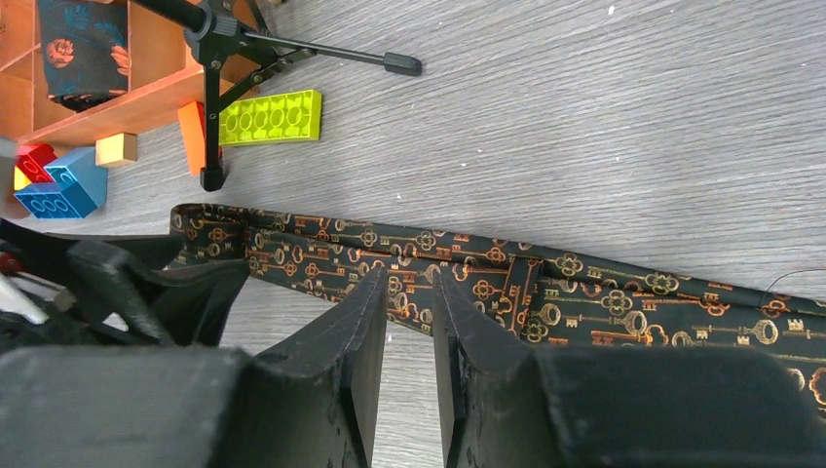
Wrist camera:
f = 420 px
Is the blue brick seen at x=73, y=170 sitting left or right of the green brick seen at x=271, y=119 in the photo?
Left.
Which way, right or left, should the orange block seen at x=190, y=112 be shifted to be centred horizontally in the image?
Right.
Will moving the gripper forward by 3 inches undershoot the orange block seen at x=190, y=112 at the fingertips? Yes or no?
Yes.
